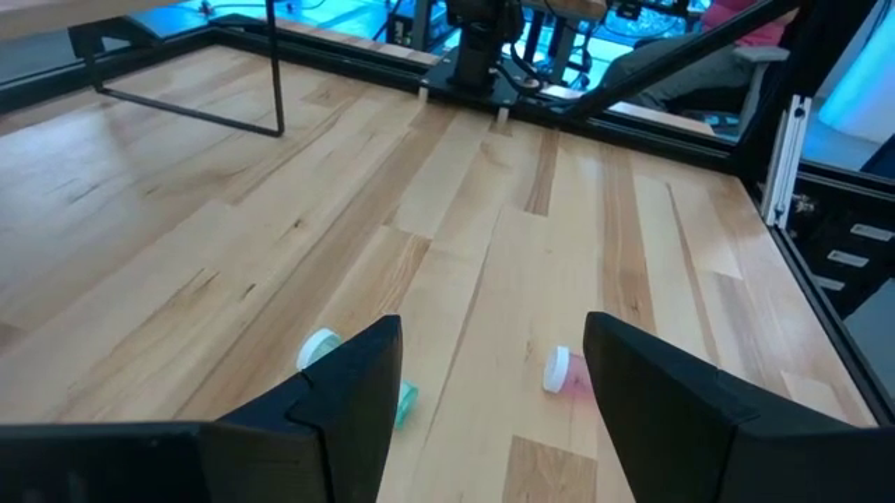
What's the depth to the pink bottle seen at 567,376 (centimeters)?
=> 26.0 centimetres
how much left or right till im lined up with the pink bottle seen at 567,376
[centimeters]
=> 5.5 centimetres to the right
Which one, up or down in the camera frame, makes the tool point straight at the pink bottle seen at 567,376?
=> down
